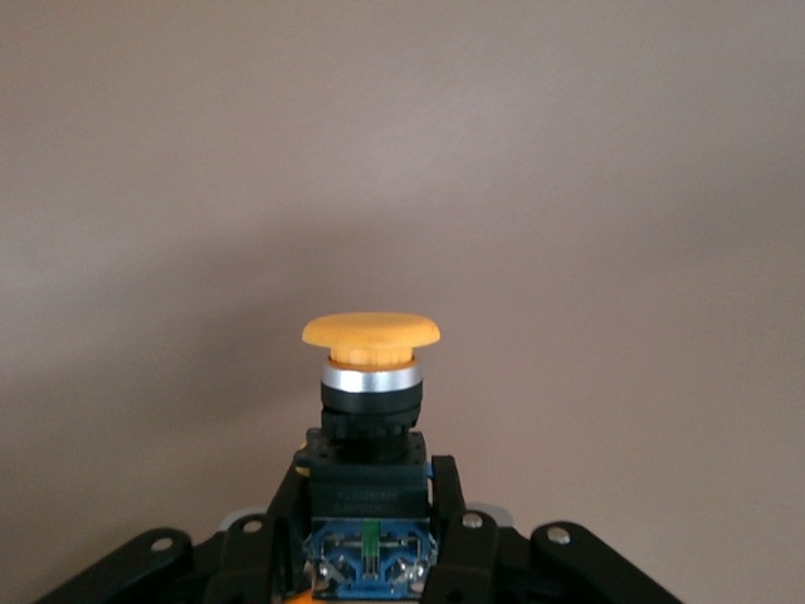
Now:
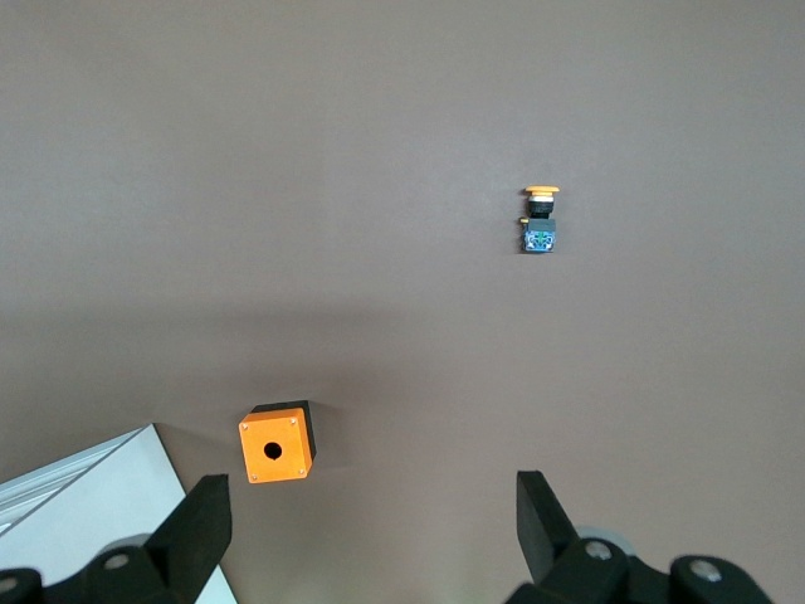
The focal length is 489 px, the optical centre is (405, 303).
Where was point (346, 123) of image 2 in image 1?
[227, 207]
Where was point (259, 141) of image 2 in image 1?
[109, 269]
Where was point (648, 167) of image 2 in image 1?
[675, 146]
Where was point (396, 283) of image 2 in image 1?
hidden
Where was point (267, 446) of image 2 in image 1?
out of view
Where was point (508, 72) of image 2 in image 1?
[444, 62]
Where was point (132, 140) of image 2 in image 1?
out of view
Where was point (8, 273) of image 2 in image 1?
out of view
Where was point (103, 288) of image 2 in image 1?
out of view
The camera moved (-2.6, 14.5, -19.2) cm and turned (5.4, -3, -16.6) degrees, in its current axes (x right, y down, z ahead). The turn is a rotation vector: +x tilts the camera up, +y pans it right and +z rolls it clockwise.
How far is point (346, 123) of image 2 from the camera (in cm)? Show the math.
In image 1: (227, 207)
Lens distortion: small
With the camera's turn undone = (227, 207) rotated by (-5.4, 3, 16.6) degrees = (285, 213)
Shift in y = 213 - 123 = 90 px
Pixels from centre = 213 - 303 = -90 px
Depth = (focal length * move down - pixels from centre * move ahead) / shift = (489 * 14.5 - (-90) * (-19.2)) / 90 = (7090.5 - 1728) / 90 = 5362.5 / 90 = 59.6 cm
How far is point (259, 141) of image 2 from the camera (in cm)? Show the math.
In image 1: (109, 269)
Lens distortion: small
With the camera's turn undone = (109, 269) rotated by (-5.4, 3, 16.6) degrees = (160, 238)
Shift in x = 160 - 259 = -99 px
Pixels from centre = 160 - 405 = -245 px
Depth = (focal length * move right - pixels from centre * move ahead) / shift = (489 * (-2.6) - (-245) * (-19.2)) / (-99) = (-1271.4 - 4704) / (-99) = -5975.4 / (-99) = 60.4 cm
